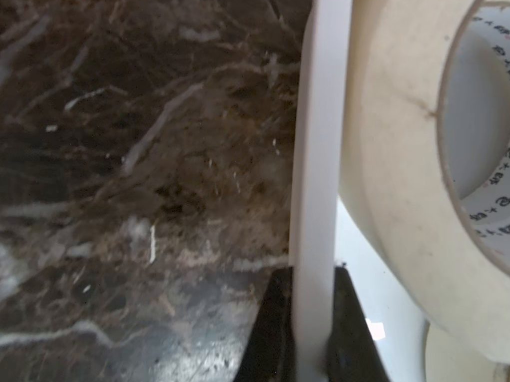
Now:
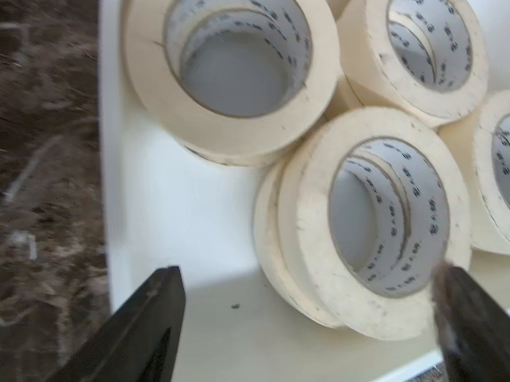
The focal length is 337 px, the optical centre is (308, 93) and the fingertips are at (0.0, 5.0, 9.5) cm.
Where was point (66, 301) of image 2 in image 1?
[189, 327]
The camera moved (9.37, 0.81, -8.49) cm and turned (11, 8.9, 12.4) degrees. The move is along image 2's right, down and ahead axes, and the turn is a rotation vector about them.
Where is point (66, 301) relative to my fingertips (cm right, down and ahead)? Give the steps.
Match in image 1: (189, 327)
Lens distortion: small
Without the rotation = (189, 327) rotated by (-11, -8.9, -12.4) degrees = (174, 495)
Disparity in y = 495 - 301 = 194 px
Pixels from centre = 495 - 93 = 402 px
Depth = (focal length * move down - pixels from centre * move ahead) / disparity = (337 * 0.81 - 402 * (-8.49)) / 194 = (272.97 - (-3412.98)) / 194 = 3685.95 / 194 = 19.0 cm
Right of the camera: about -13.7 cm
Down from the camera: about 11.0 cm
Offset = (right, down, depth) - fingertips = (-13.7, 11.0, 19.0) - (0.0, 5.0, 9.5) = (-13.7, 6.0, 9.5) cm
Would the fingertips close on that exact spot? no
